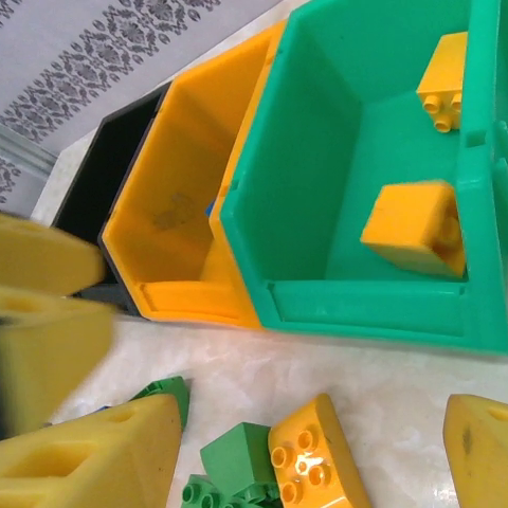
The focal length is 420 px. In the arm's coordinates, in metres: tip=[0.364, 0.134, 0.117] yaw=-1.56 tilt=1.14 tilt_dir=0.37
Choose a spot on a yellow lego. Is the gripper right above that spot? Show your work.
Yellow lego: at (315, 470)
Spot straight below the gripper: (473, 461)
Offset right in the picture: about -0.062 m
Offset up in the picture: about -0.001 m
Picture right, in the arm's axes = (cos(yaw), sin(yaw)) = (cos(-1.56), sin(-1.56)) = (0.011, -1.000)
Picture up, in the arm's axes = (-sin(yaw), cos(yaw)) = (1.000, 0.011)
Move = offset right * picture right + offset up * picture up = -0.062 * (0.011, -1.000) + (-0.001) * (1.000, 0.011) = (-0.002, 0.062) m
Target = tip + move = (0.364, 0.134) + (-0.002, 0.062) = (0.362, 0.196) m
Distance to move = sqrt((-0.002)^2 + 0.062^2) = 0.062 m
Lined up (within 0.02 m)? 0.062 >= 0.02, so no
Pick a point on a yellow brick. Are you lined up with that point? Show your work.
Yellow brick: at (440, 89)
Spot straight below the gripper: (473, 461)
Offset right in the picture: about 0.033 m (as if seen from straight overhead; perspective puts the point's pixel left of the landing spot)
Offset up in the picture: about 0.164 m
Picture right, in the arm's axes = (cos(yaw), sin(yaw)) = (cos(-1.56), sin(-1.56)) = (0.011, -1.000)
Picture up, in the arm's axes = (-sin(yaw), cos(yaw)) = (1.000, 0.011)
Move = offset right * picture right + offset up * picture up = 0.033 * (0.011, -1.000) + 0.164 * (1.000, 0.011) = (0.164, -0.031) m
Target = tip + move = (0.364, 0.134) + (0.164, -0.031) = (0.528, 0.103) m
Distance to move = sqrt(0.164^2 + (-0.031)^2) = 0.167 m
Lined up (within 0.02 m)? 0.167 >= 0.02, so no
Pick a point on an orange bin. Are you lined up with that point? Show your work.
Orange bin: at (177, 267)
Spot straight below the gripper: (473, 461)
Offset right in the picture: about -0.178 m
Offset up in the picture: about 0.140 m
Picture right, in the arm's axes = (cos(yaw), sin(yaw)) = (cos(-1.56), sin(-1.56)) = (0.011, -1.000)
Picture up, in the arm's axes = (-sin(yaw), cos(yaw)) = (1.000, 0.011)
Move = offset right * picture right + offset up * picture up = -0.178 * (0.011, -1.000) + 0.140 * (1.000, 0.011) = (0.138, 0.180) m
Target = tip + move = (0.364, 0.134) + (0.138, 0.180) = (0.502, 0.314) m
Distance to move = sqrt(0.138^2 + 0.180^2) = 0.227 m
Lined up (within 0.02 m)? 0.227 >= 0.02, so no
